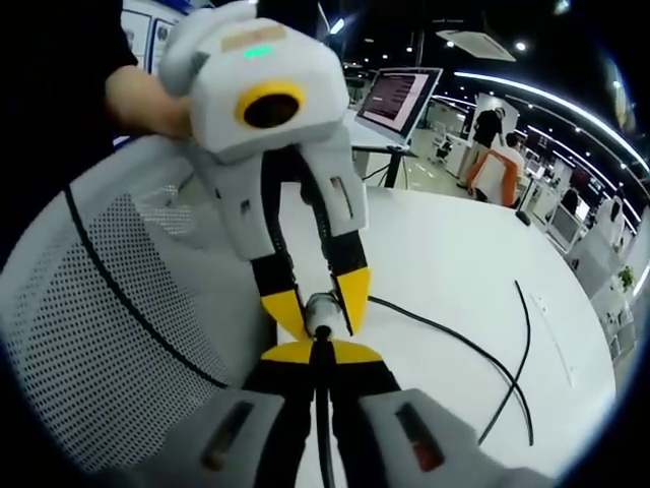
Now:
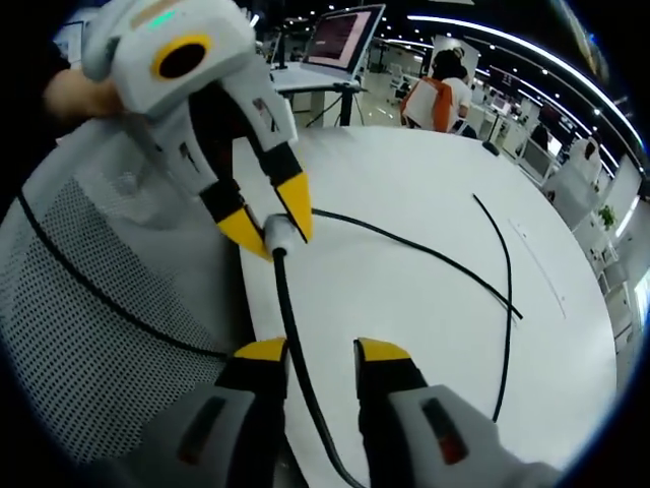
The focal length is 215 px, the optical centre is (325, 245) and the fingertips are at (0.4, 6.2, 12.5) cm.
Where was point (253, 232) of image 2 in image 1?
[297, 311]
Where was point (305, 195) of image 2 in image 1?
[364, 290]
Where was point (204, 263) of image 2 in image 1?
[235, 302]
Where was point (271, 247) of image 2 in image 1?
[313, 326]
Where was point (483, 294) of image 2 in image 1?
[494, 374]
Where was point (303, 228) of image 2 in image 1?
[352, 321]
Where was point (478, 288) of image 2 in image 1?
[491, 368]
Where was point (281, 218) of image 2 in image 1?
[327, 296]
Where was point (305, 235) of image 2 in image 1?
[352, 328]
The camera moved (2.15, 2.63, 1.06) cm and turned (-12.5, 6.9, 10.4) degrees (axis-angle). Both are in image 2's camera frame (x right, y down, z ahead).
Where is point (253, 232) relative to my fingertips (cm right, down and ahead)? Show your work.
Same point in image 1: (297, 311)
Lens distortion: too large to triangulate
Depth ≈ 13.5 cm
Right of the camera ≈ -4.7 cm
Down from the camera ≈ -0.9 cm
Offset = (right, down, depth) - fingertips = (-4.7, -0.9, 13.5) - (0.4, 6.2, 12.5) = (-5.1, -7.1, 1.0) cm
Is that point where the fingertips would close? no
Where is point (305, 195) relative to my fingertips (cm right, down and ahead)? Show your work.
Same point in image 1: (364, 290)
Lens distortion: small
Without the rotation = (364, 290) rotated by (12.5, -6.9, -10.4) degrees = (340, 237)
Shift in y = 237 - 195 = 42 px
Pixels from centre = 237 - 245 = -8 px
Depth = (focal length * move down - pixels from centre * move ahead) / shift = (215 * 2.63 - (-8) * 1.06) / 42 = (565.45 - (-8.48)) / 42 = 573.93 / 42 = 13.7 cm
Right of the camera = (x - centre x) * depth / focal length = (305 - 325) * 13.7 / 215 = -1.3 cm
Down from the camera = (y - centre y) * depth / focal length = (195 - 245) * 13.7 / 215 = -3.2 cm
Offset = (right, down, depth) - fingertips = (-1.3, -3.2, 13.7) - (0.4, 6.2, 12.5) = (-1.7, -9.4, 1.2) cm
Is that point where the fingertips would close? no
